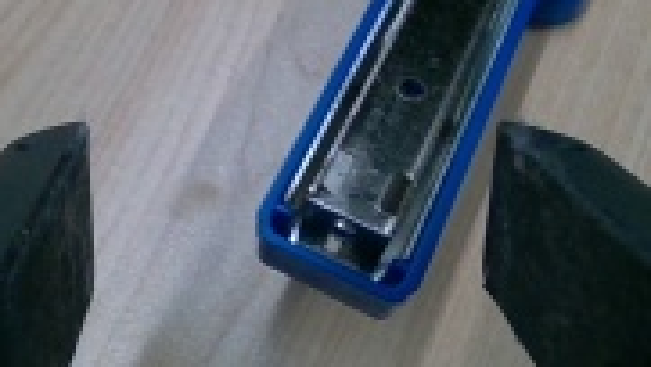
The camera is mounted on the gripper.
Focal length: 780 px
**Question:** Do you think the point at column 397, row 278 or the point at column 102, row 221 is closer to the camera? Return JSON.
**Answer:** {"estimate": "point at column 397, row 278"}

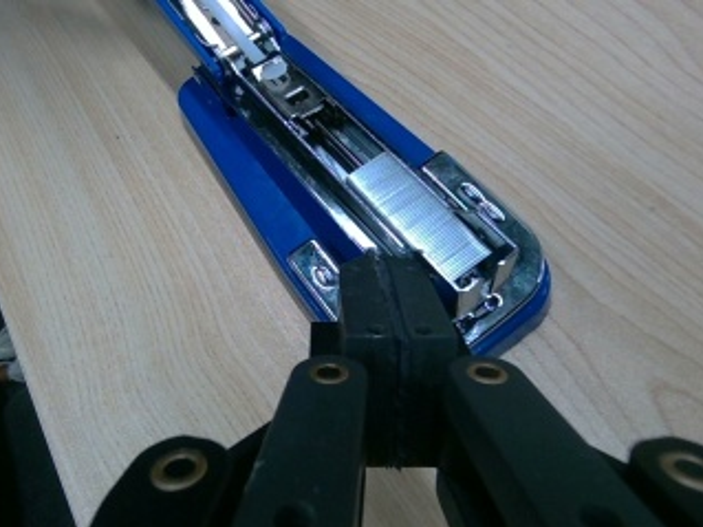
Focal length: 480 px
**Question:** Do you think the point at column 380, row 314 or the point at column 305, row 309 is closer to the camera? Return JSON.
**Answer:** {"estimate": "point at column 380, row 314"}

